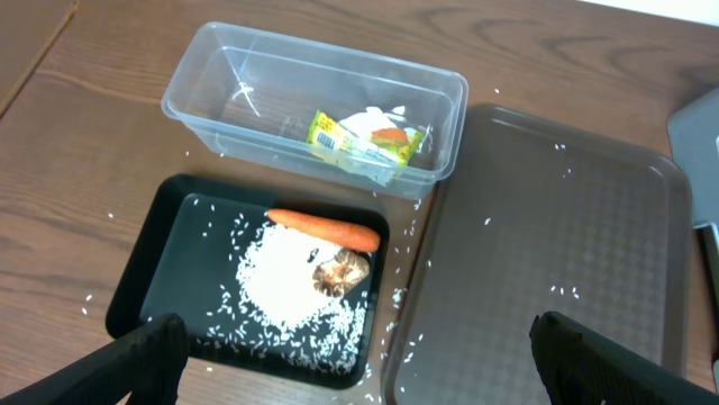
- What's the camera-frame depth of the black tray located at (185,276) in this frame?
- Roughly 418 millimetres from the viewpoint.
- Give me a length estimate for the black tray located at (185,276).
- Looks like 276 millimetres.
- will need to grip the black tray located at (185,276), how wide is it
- 197 millimetres or so.
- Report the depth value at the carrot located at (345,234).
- 413 millimetres, roughly.
